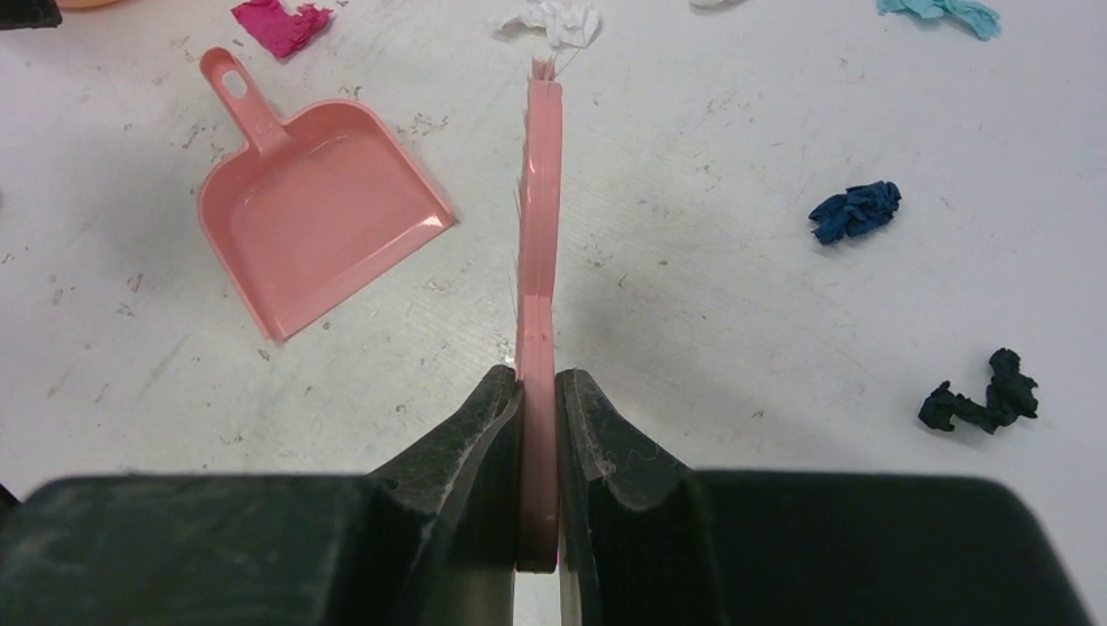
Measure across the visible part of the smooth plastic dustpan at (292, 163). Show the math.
True size: about 13.9 cm
Opposite edges: (202, 226), (368, 111)
Apparent size = sqrt((368 - 202)^2 + (226 - 111)^2) = 202 px
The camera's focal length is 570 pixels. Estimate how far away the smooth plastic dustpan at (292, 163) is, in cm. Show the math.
Depth = focal length * true size / apparent size = 570 * 13.9 / 202 = 39.2 cm
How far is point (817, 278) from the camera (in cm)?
34.0
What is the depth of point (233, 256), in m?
0.389
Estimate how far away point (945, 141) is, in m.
0.360
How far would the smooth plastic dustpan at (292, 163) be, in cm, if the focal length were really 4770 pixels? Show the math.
Depth = focal length * true size / apparent size = 4770 * 13.9 / 202 = 328.2 cm
